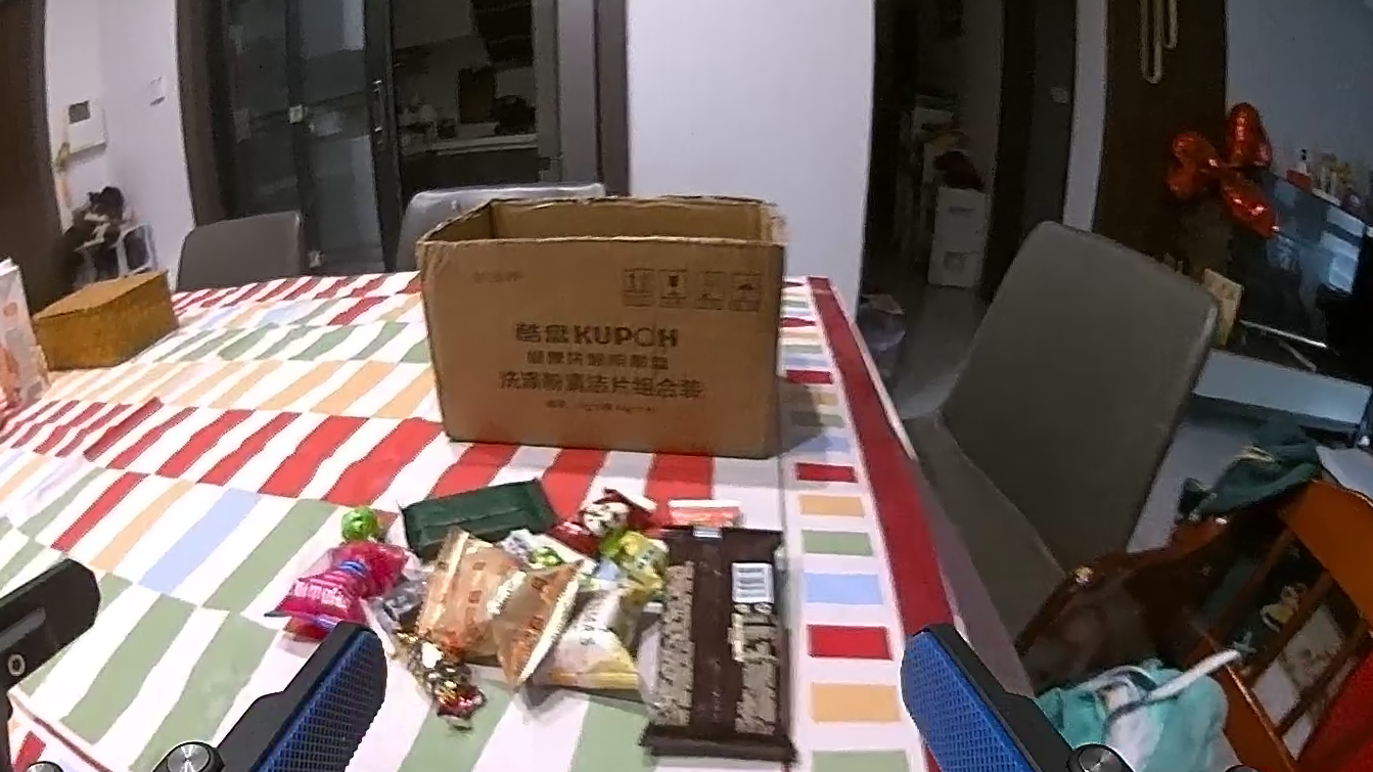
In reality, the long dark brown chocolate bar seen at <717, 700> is 54 mm wide.
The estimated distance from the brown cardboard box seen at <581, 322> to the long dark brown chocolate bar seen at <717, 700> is 235 mm.
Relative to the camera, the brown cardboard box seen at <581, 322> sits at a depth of 375 mm.
